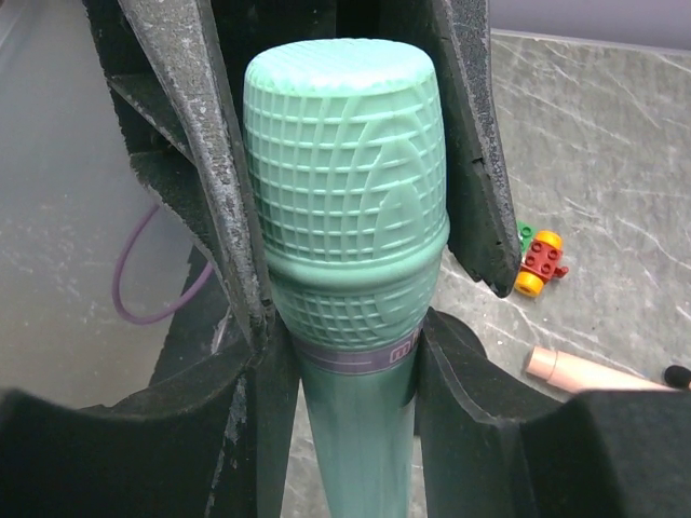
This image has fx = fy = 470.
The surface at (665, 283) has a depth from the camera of 43.7 centimeters.
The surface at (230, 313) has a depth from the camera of 47.9 centimeters.
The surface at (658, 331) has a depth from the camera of 42.3 centimeters.
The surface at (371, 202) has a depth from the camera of 8.4 centimeters.
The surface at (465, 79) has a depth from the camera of 9.7 centimeters.
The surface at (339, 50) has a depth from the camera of 8.8 centimeters.
